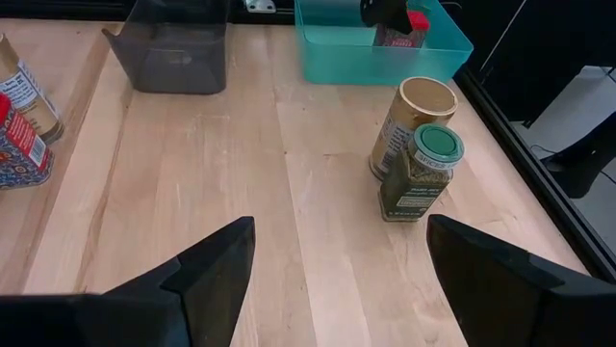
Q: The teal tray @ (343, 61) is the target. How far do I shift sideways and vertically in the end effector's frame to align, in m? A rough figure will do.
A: right by 0.04 m, up by 0.05 m
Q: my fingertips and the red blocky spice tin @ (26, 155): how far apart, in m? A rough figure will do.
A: 0.33 m
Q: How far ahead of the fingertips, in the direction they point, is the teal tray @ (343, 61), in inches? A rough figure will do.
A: 15 in
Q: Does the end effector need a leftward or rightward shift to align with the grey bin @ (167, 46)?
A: left
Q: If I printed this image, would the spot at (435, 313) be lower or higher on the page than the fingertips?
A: lower
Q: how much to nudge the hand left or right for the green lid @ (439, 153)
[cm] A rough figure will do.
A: right by 10 cm
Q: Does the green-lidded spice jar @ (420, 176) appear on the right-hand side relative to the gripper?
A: yes
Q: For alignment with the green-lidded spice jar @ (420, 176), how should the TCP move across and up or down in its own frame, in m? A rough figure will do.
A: right by 0.09 m, down by 0.04 m
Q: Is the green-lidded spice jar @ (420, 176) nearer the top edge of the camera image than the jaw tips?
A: yes
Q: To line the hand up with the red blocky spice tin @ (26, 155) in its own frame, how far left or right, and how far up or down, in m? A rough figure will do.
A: left by 0.28 m, down by 0.03 m
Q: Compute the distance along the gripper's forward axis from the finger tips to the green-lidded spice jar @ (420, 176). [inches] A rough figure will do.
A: 6 in
